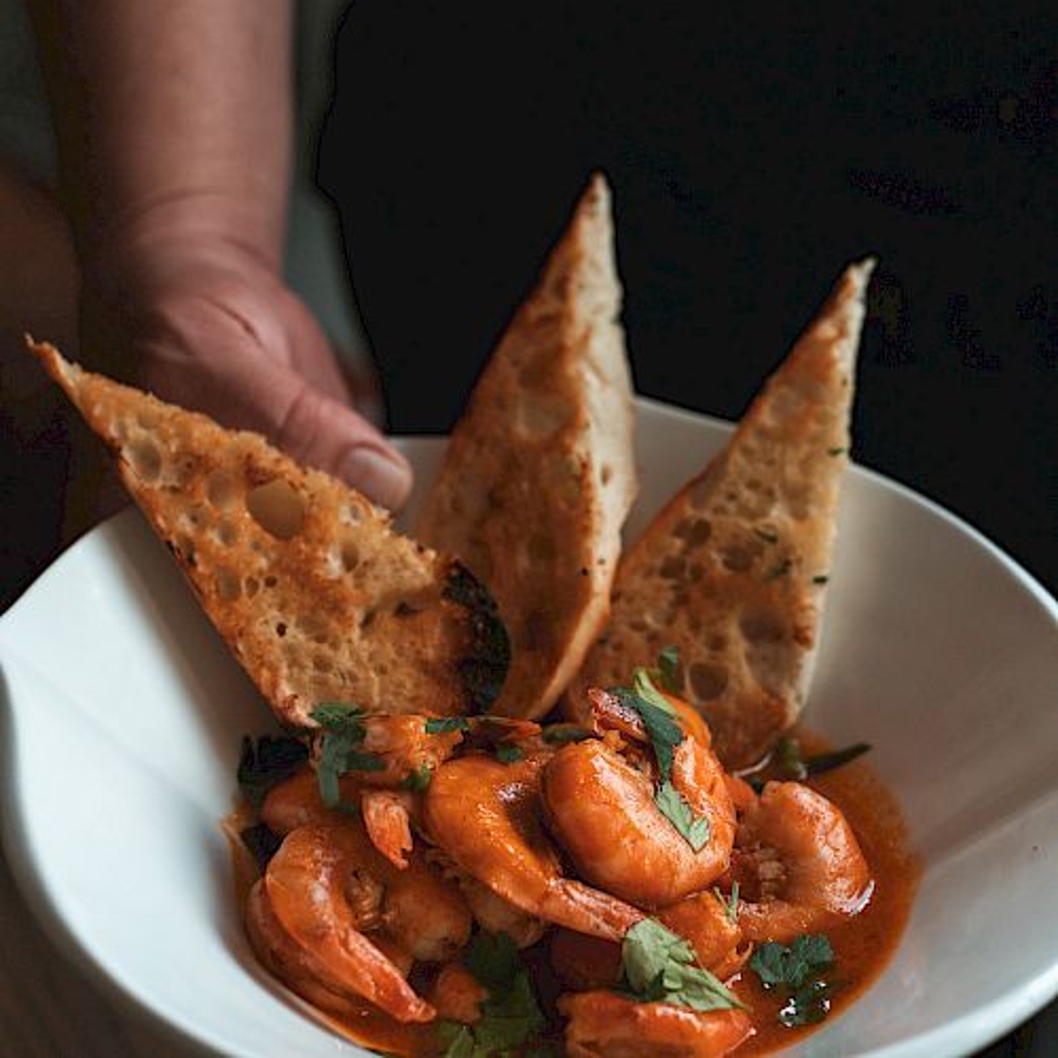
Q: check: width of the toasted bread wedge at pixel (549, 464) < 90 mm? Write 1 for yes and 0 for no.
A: 1
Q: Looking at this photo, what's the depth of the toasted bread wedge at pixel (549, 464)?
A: About 579 mm from the camera.
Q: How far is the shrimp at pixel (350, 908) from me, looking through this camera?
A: Roughly 463 mm from the viewpoint.
